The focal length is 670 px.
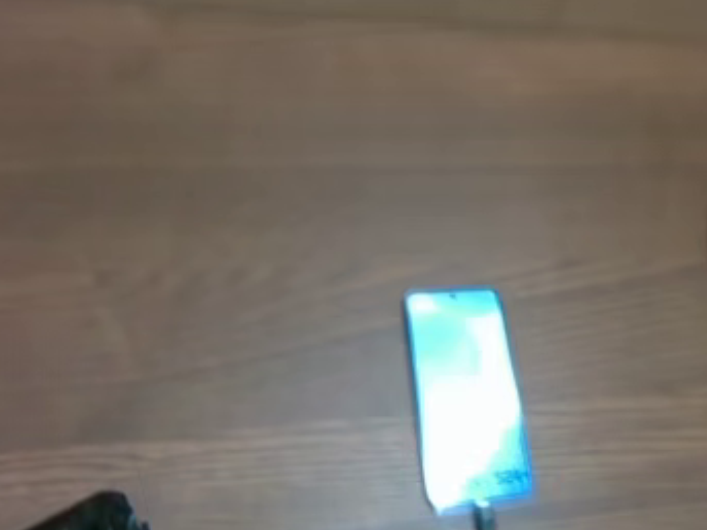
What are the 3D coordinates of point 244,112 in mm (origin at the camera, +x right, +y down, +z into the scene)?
(-87, -126, 583)

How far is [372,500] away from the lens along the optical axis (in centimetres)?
45.4

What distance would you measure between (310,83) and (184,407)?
0.295m

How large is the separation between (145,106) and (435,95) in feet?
0.798

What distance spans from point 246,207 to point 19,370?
189 millimetres

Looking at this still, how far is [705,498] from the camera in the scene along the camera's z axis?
18.43 inches

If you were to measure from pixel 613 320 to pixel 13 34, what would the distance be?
538mm

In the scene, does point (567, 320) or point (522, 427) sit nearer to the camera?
point (522, 427)

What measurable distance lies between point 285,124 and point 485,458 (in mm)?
317

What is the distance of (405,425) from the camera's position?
47.8cm

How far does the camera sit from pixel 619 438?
19.04 inches

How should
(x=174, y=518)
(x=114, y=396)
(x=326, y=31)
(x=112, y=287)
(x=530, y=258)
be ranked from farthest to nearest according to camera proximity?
(x=326, y=31)
(x=530, y=258)
(x=112, y=287)
(x=114, y=396)
(x=174, y=518)

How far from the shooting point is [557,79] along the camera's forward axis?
635 mm

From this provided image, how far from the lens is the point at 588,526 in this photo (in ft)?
1.489

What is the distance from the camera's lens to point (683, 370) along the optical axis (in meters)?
0.513

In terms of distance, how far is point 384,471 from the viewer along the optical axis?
463 millimetres

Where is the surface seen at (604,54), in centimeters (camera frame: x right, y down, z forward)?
(25.5, -21.4, 65.6)

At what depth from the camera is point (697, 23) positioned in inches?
26.01

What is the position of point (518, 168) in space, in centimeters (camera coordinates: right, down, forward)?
(14.7, -8.6, 58.5)

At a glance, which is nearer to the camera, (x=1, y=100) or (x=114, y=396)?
(x=114, y=396)

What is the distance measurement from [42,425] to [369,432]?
0.210 meters

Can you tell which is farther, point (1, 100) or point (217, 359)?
point (1, 100)

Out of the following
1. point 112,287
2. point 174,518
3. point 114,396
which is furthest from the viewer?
point 112,287
